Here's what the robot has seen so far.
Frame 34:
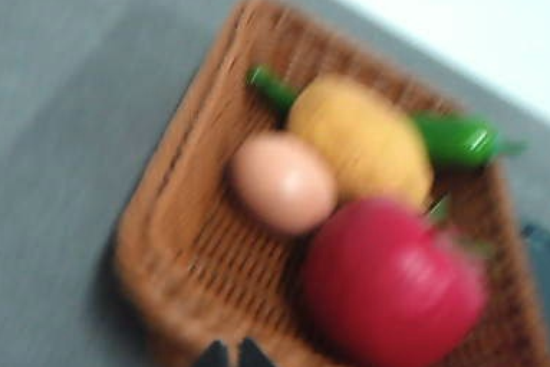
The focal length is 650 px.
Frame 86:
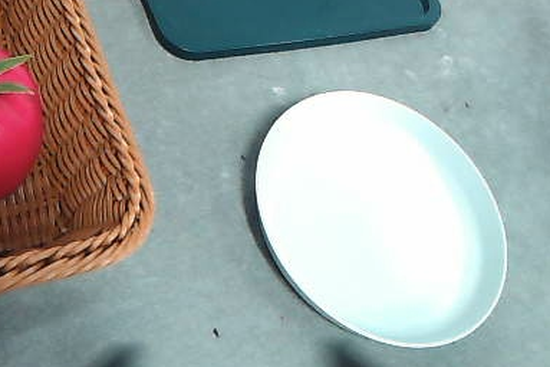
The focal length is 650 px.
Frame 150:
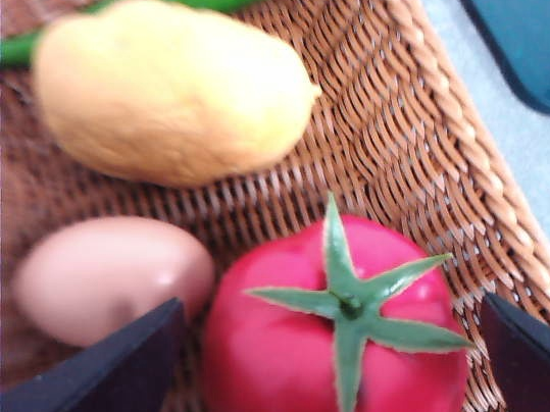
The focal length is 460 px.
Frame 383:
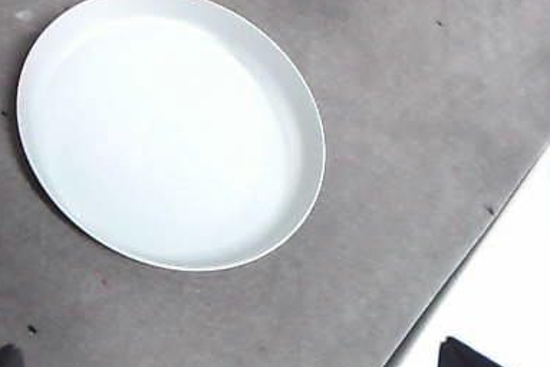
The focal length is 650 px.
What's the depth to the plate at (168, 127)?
396 mm

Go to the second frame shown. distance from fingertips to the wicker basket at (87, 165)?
242 mm

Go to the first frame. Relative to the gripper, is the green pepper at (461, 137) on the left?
no

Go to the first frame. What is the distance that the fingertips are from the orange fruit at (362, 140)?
245 mm

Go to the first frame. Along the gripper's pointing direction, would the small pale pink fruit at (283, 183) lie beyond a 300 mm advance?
no

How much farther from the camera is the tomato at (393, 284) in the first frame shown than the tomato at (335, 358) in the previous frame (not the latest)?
144 mm

